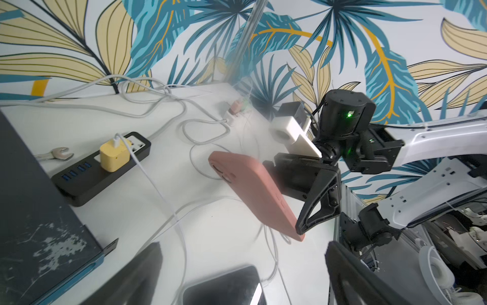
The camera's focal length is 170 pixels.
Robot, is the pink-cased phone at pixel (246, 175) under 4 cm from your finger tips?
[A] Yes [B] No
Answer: B
